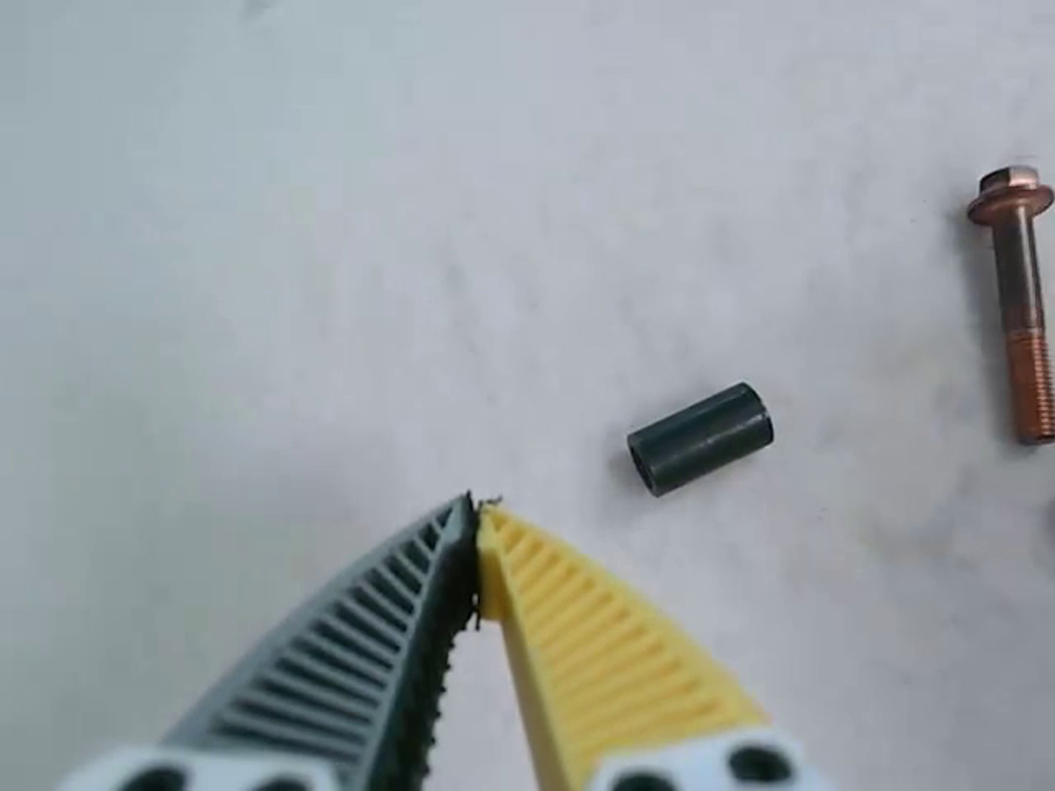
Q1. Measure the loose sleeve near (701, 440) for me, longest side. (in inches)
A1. It measures roughly 1.5 inches.

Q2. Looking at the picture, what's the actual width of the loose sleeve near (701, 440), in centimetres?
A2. Maybe 1.8 centimetres.

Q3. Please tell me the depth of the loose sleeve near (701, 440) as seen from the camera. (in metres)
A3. Roughly 0.192 metres.

